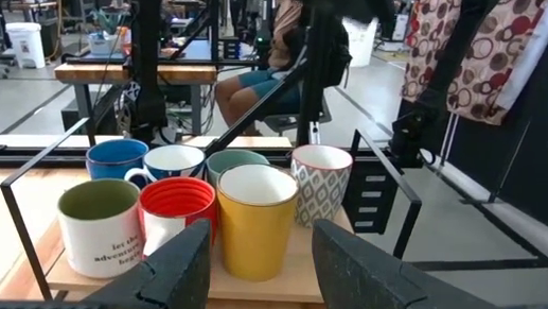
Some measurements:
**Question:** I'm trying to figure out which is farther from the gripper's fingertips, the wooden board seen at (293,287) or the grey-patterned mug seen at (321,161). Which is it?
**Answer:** the grey-patterned mug

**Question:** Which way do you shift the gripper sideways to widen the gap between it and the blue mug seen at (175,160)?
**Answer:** right

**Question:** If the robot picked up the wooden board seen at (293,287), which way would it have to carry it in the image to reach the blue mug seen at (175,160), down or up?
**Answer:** up

